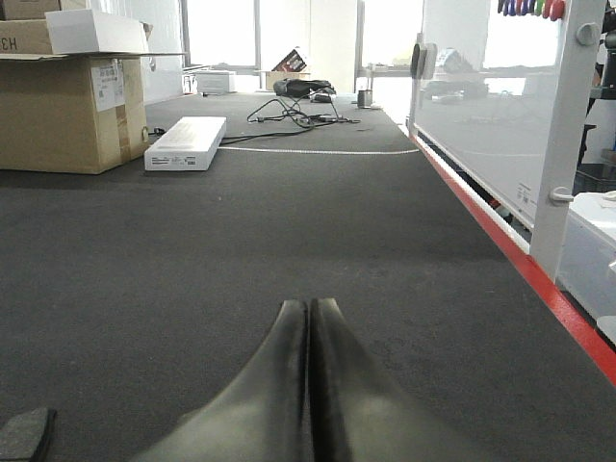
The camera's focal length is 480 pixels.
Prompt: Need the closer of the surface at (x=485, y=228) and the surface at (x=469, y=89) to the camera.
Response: The surface at (x=485, y=228)

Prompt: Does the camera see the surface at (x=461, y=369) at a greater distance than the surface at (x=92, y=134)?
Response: No

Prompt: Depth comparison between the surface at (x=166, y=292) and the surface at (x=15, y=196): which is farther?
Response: The surface at (x=15, y=196)

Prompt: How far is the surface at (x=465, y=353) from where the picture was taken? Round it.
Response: 44 cm

